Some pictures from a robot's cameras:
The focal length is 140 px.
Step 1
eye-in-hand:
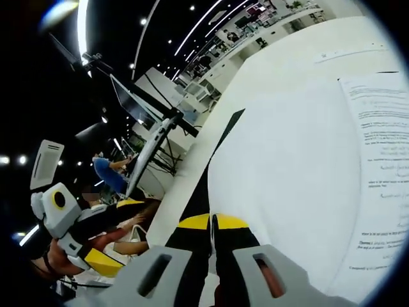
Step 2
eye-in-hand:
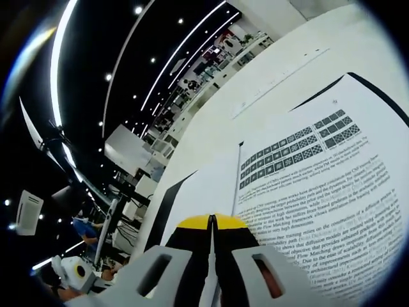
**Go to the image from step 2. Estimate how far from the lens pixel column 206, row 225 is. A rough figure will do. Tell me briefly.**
I'd say 9 centimetres.

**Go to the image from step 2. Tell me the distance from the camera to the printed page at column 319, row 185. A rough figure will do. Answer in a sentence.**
The camera is 7 centimetres from the printed page at column 319, row 185.

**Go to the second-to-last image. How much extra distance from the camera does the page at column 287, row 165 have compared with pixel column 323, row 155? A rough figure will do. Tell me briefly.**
About 4 centimetres.

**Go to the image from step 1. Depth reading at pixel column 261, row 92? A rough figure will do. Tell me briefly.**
Roughly 32 centimetres.

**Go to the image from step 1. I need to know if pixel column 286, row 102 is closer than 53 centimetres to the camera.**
Yes

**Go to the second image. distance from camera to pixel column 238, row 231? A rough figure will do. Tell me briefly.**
Roughly 8 centimetres.

